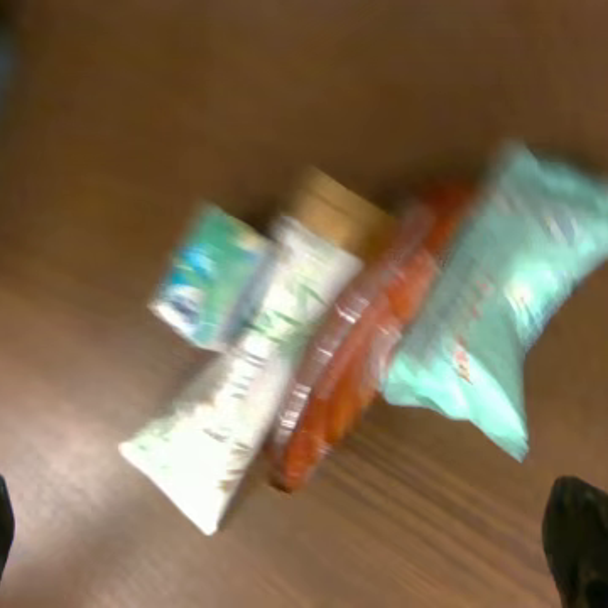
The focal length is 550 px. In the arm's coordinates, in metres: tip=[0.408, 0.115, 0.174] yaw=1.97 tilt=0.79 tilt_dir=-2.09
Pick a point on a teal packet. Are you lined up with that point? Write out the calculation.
Teal packet: at (509, 304)
Spot straight below the gripper: (490, 435)
Error right in the picture ≈ 0.020 m
Error up in the picture ≈ 0.053 m
Picture right, in the arm's axes = (cos(yaw), sin(yaw)) = (cos(1.97), sin(1.97)) = (-0.389, 0.921)
Picture up, in the arm's axes = (-sin(yaw), cos(yaw)) = (-0.921, -0.389)
Move = error right × picture right + error up × picture up = 0.020 × (-0.389, 0.921) + 0.053 × (-0.921, -0.389) = (-0.057, -0.002) m
Target = tip + move = (0.408, 0.115) + (-0.057, -0.002) = (0.351, 0.113) m
Length of the move = √((-0.057)² + (-0.002)²) = 0.057 m
Lined up (within 0.02 m)? 0.057 ≥ 0.02, so no
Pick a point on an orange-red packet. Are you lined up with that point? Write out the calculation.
Orange-red packet: at (357, 353)
Spot straight below the gripper: (490, 435)
Error right in the picture ≈ -0.051 m
Error up in the picture ≈ 0.038 m
Picture right, in the arm's axes = (cos(yaw), sin(yaw)) = (cos(1.97), sin(1.97)) = (-0.389, 0.921)
Picture up, in the arm's axes = (-sin(yaw), cos(yaw)) = (-0.921, -0.389)
Move = error right × picture right + error up × picture up = -0.051 × (-0.389, 0.921) + 0.038 × (-0.921, -0.389) = (-0.015, -0.062) m
Target = tip + move = (0.408, 0.115) + (-0.015, -0.062) = (0.393, 0.053) m
Length of the move = √((-0.015)² + (-0.062)²) = 0.064 m
Lined up (within 0.02 m)? 0.064 ≥ 0.02, so no
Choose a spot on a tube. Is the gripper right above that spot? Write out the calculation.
Tube: at (245, 397)
Spot straight below the gripper: (490, 435)
Error right in the picture ≈ -0.113 m
Error up in the picture ≈ 0.017 m
Picture right, in the arm's axes = (cos(yaw), sin(yaw)) = (cos(1.97), sin(1.97)) = (-0.389, 0.921)
Picture up, in the arm's axes = (-sin(yaw), cos(yaw)) = (-0.921, -0.389)
Move = error right × picture right + error up × picture up = -0.113 × (-0.389, 0.921) + 0.017 × (-0.921, -0.389) = (0.028, -0.111) m
Target = tip + move = (0.408, 0.115) + (0.028, -0.111) = (0.436, 0.004) m
Length of the move = √(0.028² + (-0.111)²) = 0.114 m
Lined up (within 0.02 m)? 0.114 ≥ 0.02, so no
